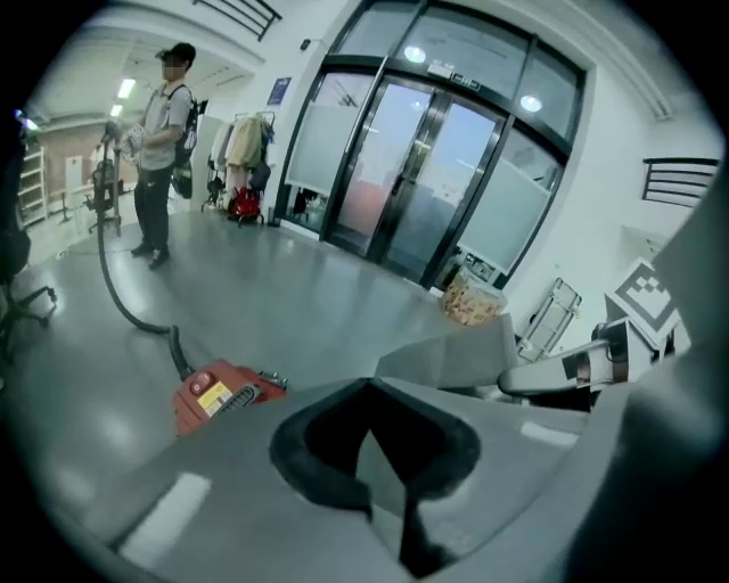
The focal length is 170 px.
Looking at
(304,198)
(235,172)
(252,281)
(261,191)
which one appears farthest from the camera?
(304,198)

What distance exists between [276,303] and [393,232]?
1662mm

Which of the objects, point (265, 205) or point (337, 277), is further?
point (265, 205)

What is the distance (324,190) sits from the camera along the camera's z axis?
2.162 m

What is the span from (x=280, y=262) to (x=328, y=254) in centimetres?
67.3

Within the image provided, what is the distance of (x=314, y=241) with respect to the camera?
7.551 feet

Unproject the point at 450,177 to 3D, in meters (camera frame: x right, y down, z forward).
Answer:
(0.996, -1.365, 1.662)

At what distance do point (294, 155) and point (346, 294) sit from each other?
229.8cm

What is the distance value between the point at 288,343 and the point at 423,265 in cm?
189.6

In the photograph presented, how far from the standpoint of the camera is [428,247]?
2086 millimetres

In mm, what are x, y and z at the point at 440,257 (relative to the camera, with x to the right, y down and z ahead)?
(954, -452, 2061)

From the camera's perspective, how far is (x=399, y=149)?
1.678 meters

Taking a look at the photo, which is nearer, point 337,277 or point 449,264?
point 337,277

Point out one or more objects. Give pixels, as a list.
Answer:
- person [160,148]
- vacuum [218,394]

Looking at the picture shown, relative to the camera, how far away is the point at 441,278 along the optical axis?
7.332 feet

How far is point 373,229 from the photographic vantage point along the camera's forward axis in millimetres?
2190

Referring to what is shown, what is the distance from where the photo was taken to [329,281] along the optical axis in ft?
5.102

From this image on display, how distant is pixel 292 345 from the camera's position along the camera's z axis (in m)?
0.866
